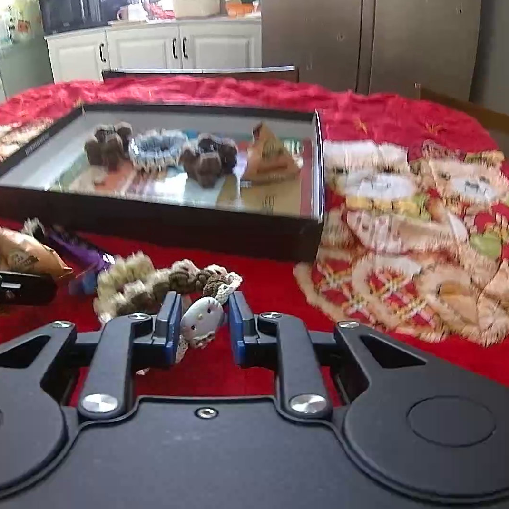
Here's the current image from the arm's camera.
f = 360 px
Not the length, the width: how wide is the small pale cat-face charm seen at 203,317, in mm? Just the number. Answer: 19
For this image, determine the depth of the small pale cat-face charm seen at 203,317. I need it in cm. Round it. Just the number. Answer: 13
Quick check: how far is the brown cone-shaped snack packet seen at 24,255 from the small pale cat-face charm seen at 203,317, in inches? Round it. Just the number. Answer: 5
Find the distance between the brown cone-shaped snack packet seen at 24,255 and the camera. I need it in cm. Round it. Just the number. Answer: 19
